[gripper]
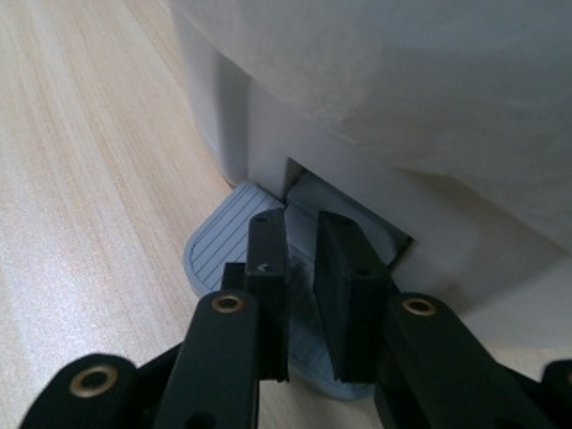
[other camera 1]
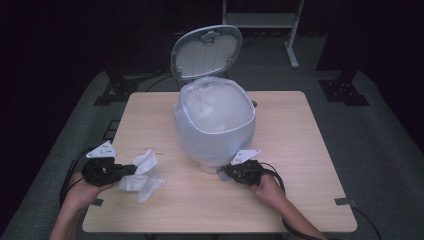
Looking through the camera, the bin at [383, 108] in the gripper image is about 1.6 inches away.
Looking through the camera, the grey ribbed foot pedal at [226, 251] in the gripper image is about 3.8 inches away.
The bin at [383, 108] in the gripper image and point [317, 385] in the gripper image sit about 2.9 inches from each other.
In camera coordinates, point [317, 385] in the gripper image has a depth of 3.7 inches.
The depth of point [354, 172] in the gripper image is 3.1 inches.
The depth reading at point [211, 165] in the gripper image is 5.6 inches.
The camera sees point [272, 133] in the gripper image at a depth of 3.4 inches.
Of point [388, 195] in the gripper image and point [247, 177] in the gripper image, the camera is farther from point [247, 177] in the gripper image.
